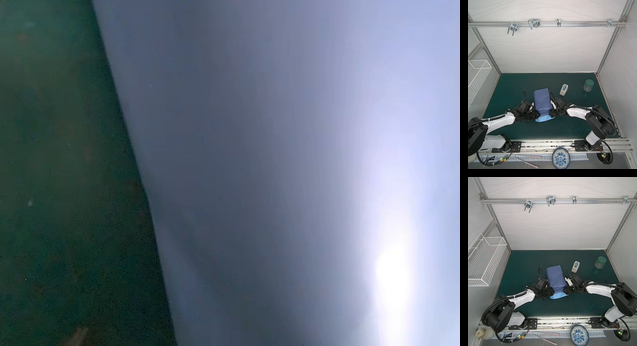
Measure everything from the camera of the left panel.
depth at pixel [26, 301]:
8 cm
sensor-to-pixel [36, 148] distance:
8 cm
camera range to pixel [69, 66]:
8 cm
